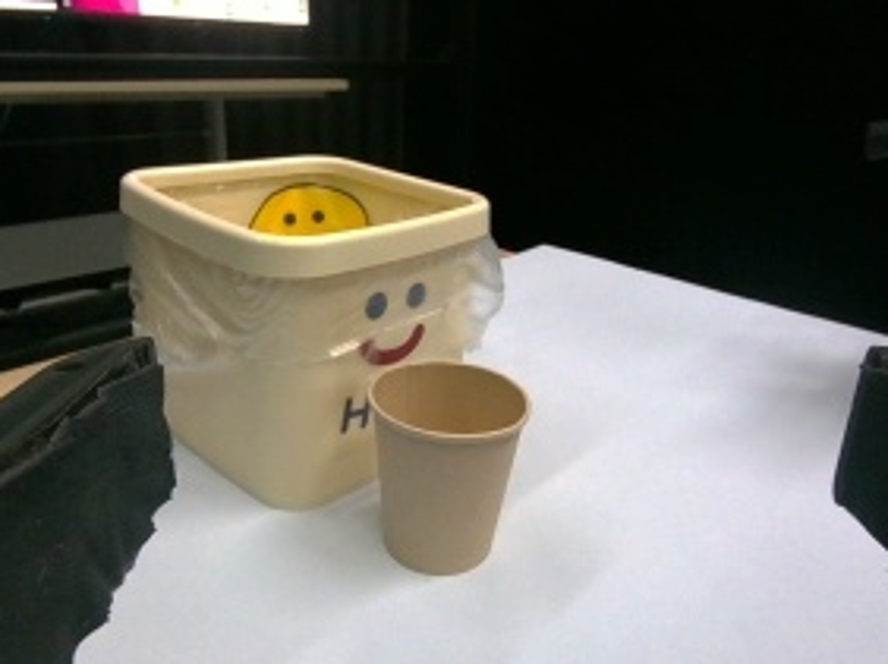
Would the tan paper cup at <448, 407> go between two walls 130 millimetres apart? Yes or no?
Yes
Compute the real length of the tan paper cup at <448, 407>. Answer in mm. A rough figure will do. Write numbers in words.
Ninety-nine millimetres
